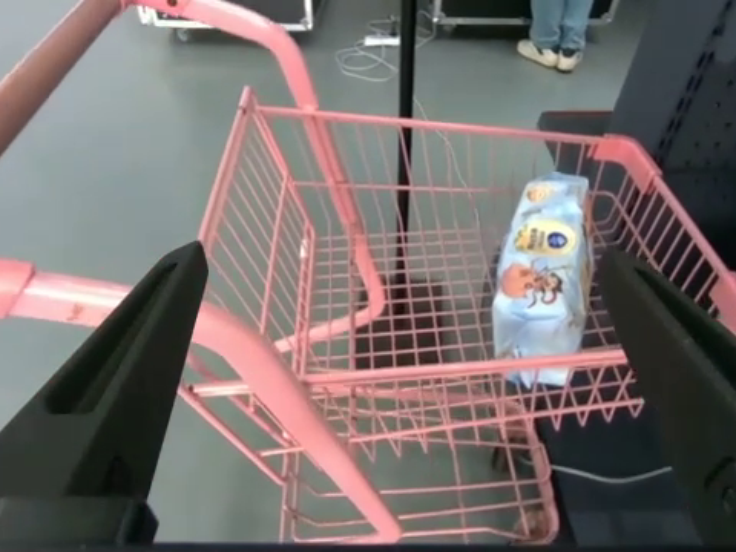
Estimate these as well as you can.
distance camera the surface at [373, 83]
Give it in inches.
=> 85.5 in.
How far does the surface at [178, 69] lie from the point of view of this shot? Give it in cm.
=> 217.4 cm.
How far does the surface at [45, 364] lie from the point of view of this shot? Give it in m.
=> 1.231 m.
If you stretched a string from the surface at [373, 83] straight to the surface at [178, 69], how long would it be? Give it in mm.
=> 836 mm.
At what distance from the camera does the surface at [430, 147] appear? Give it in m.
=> 1.784 m.
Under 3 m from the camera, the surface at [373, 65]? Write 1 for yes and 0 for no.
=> 1
